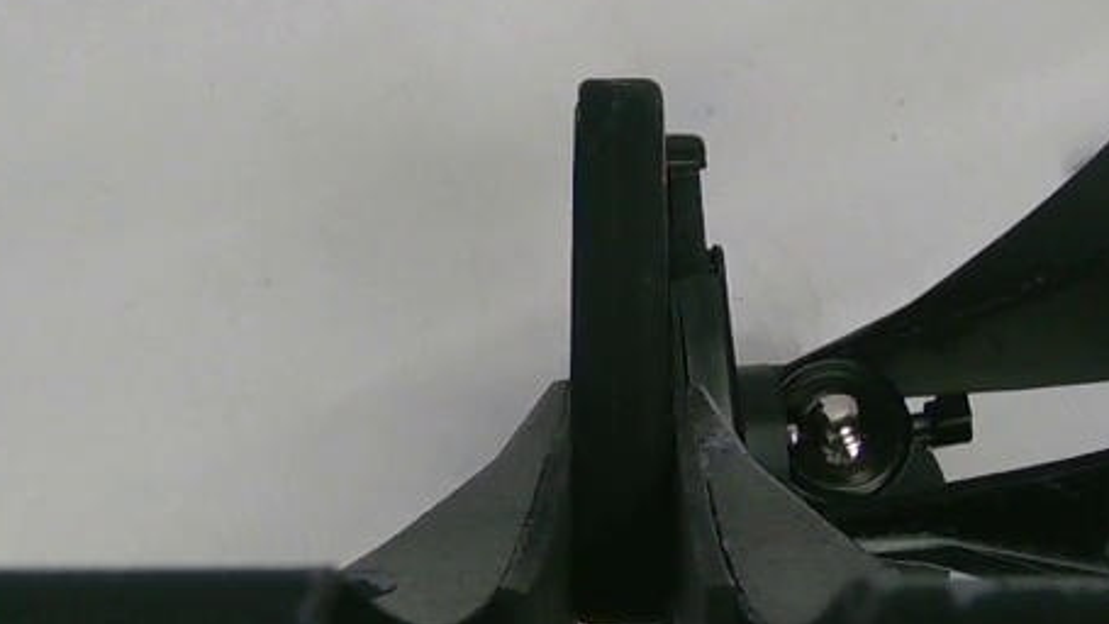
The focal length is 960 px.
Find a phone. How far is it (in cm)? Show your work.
Pixel: (620, 242)
Edges: (571, 352), (673, 352)
Span in pixels = 673 - 571 = 102 px
Actual span ≈ 1.3 cm
Distance = focal length × actual span / span in pixels = 960 × 1.3 / 102 = 12.2 cm
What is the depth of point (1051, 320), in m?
0.173
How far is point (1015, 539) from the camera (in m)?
0.157
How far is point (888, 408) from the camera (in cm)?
18.0
